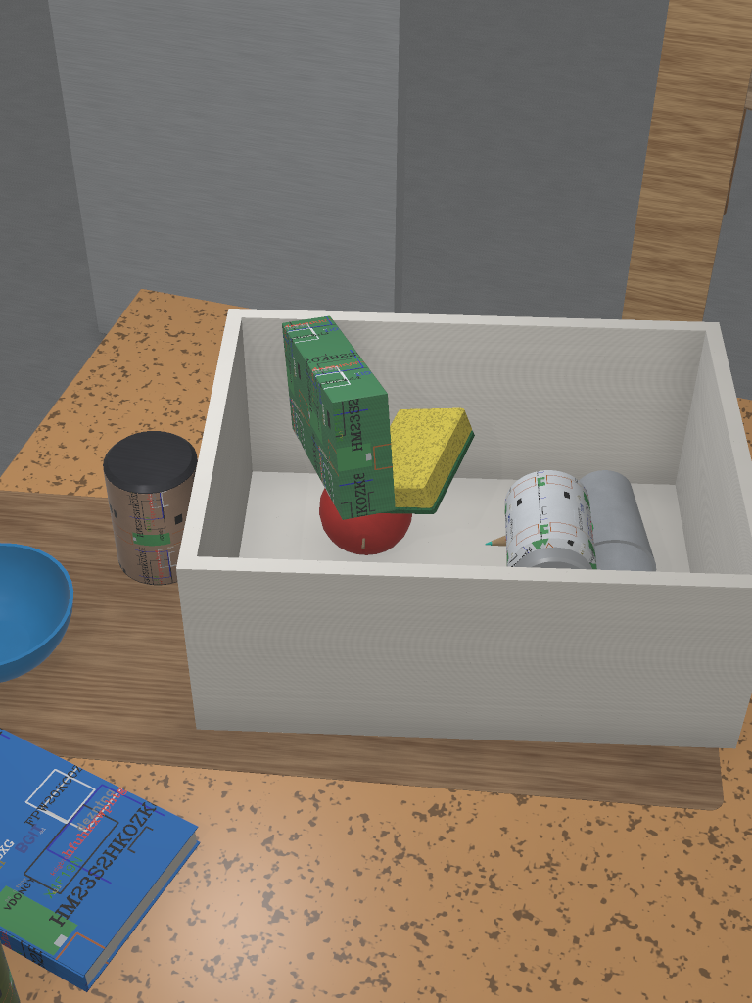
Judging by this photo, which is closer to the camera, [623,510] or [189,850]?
[189,850]

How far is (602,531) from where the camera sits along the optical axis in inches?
44.06

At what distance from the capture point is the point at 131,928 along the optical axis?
938 mm

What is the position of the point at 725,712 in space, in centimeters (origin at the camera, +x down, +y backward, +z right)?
(15.2, -102.3, 25.1)

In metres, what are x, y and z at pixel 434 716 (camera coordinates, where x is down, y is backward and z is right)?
(0.157, -1.039, 0.043)

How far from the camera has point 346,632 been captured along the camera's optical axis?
981mm

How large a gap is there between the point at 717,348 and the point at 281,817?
0.499m

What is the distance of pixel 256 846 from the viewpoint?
3.235ft

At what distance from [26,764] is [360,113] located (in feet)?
4.545

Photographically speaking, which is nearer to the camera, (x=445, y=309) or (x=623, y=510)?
(x=623, y=510)

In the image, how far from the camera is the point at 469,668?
1002 millimetres

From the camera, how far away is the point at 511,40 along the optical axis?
3.503 m

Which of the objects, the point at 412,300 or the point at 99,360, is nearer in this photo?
the point at 99,360

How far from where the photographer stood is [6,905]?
0.928 m

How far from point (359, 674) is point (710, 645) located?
0.802 feet

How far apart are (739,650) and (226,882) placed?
1.262 ft

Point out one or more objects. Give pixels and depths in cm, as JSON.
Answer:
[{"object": "jar", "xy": [549, 522], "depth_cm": 101.4}, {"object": "sponge", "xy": [427, 455], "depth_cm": 110.7}]

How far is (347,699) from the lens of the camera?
1030 millimetres
